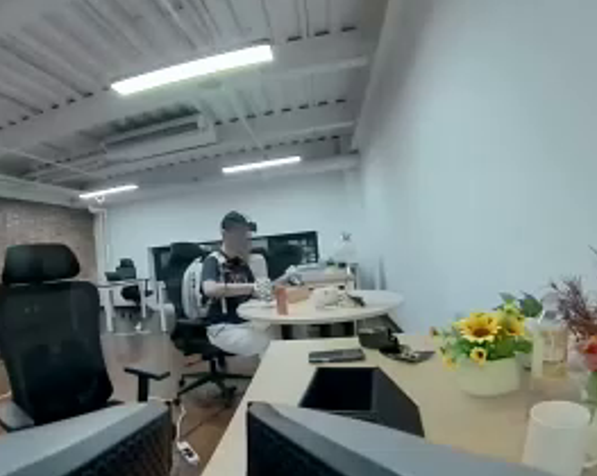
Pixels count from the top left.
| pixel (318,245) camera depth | 212 in |
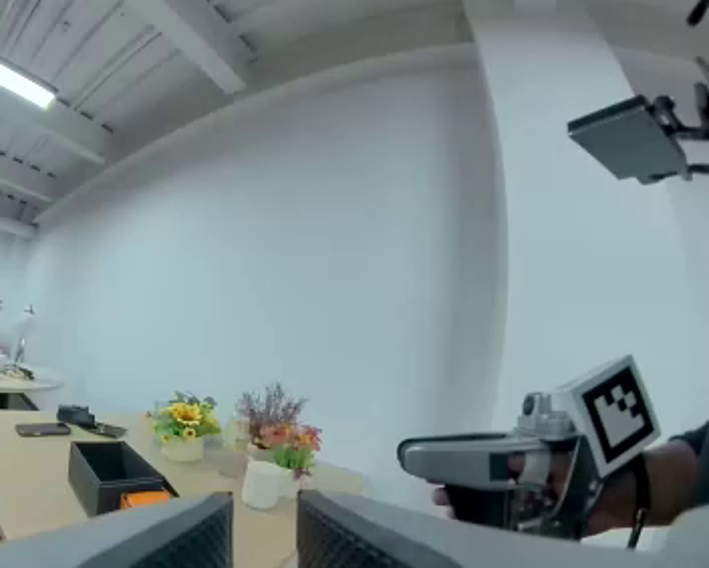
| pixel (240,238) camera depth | 62 in |
